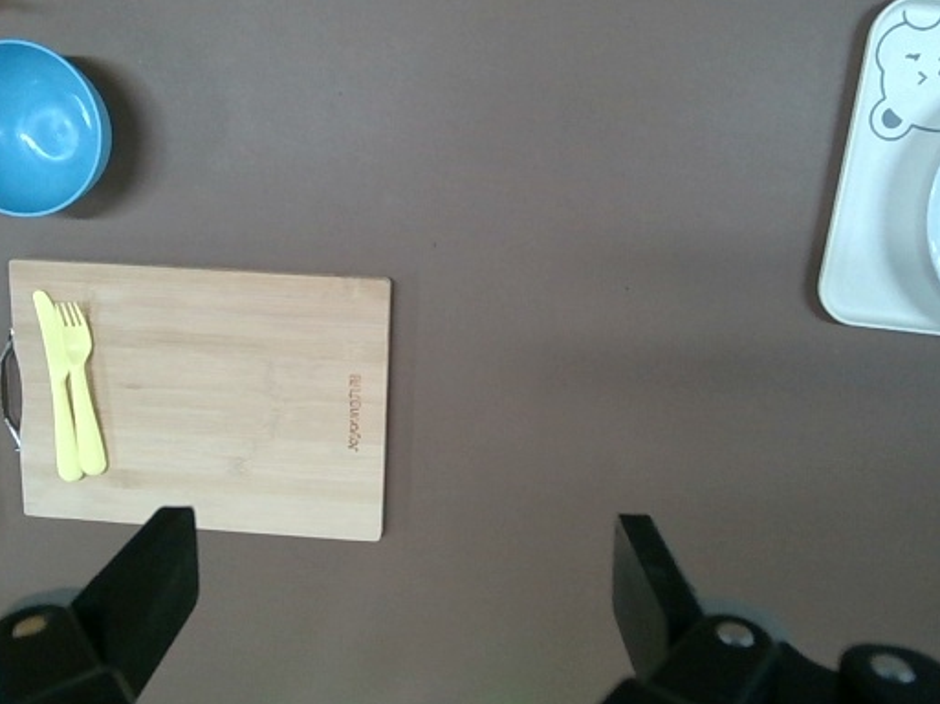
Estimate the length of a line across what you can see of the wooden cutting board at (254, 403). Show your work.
Real span ≈ 32.5 cm
Endpoints: (23, 391), (385, 410)
Span in pixels = √((385 - 23)² + (410 - 391)²) = 362 px
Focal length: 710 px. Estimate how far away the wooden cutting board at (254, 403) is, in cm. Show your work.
Distance from the camera = focal length × real span / span in pixels = 710 × 32.5 / 362 = 63.7 cm
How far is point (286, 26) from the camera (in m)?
0.577
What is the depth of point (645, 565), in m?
0.128
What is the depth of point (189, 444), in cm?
63.0
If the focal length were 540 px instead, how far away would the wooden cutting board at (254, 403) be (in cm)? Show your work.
Distance from the camera = focal length × real span / span in pixels = 540 × 32.5 / 362 = 48.5 cm
